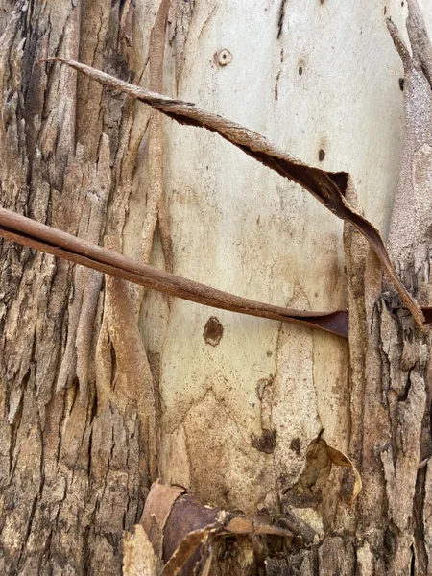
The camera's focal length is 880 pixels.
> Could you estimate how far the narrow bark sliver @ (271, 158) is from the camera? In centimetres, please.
60
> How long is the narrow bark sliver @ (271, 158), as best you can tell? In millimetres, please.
310
